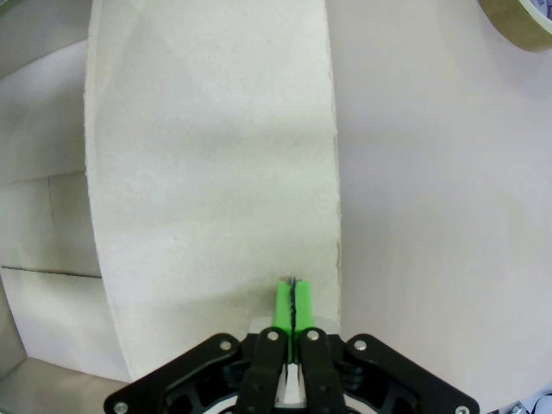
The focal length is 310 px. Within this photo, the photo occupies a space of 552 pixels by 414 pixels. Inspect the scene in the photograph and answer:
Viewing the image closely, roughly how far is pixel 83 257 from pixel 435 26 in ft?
1.228

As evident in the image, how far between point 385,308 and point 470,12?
0.924 ft

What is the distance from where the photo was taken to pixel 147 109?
4.94 inches

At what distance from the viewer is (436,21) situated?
200mm

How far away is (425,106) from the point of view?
8.43 inches

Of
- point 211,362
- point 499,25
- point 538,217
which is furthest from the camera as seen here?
point 538,217

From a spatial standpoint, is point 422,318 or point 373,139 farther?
point 422,318

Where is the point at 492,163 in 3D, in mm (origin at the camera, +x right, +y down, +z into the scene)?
(187, -45, 219)

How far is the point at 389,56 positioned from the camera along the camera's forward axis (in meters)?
0.209

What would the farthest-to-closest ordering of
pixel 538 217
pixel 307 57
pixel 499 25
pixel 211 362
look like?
pixel 538 217, pixel 499 25, pixel 307 57, pixel 211 362

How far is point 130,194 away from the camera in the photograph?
131 mm

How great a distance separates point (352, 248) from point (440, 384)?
16.4 centimetres

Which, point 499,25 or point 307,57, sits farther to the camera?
point 499,25

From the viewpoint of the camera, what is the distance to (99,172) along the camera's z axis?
13.1 cm

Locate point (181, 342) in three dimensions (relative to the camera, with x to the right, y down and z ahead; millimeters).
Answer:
(-49, 65, 143)

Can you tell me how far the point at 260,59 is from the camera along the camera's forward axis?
0.128 m

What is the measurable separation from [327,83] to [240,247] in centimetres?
8.6

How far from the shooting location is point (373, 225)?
0.760 feet

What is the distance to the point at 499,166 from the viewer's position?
219mm

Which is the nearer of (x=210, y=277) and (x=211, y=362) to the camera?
(x=211, y=362)

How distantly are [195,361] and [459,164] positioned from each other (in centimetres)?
23.8

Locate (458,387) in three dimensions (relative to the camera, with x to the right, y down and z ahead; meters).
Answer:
(0.200, 0.189, 0.258)

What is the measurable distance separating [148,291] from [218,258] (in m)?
0.039
